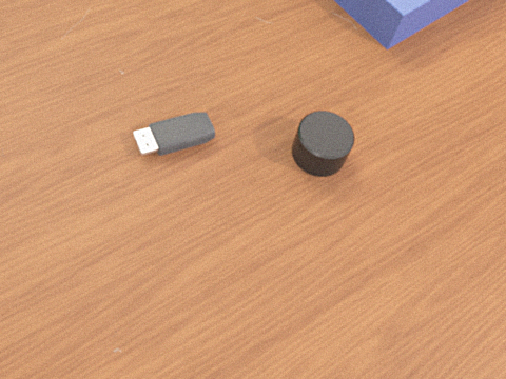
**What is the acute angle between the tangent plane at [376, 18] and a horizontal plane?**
About 90 degrees.

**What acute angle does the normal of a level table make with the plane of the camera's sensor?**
About 60 degrees.

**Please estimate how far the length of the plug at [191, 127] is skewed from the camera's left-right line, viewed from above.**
About 24 degrees.

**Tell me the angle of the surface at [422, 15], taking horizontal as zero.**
About 90 degrees.

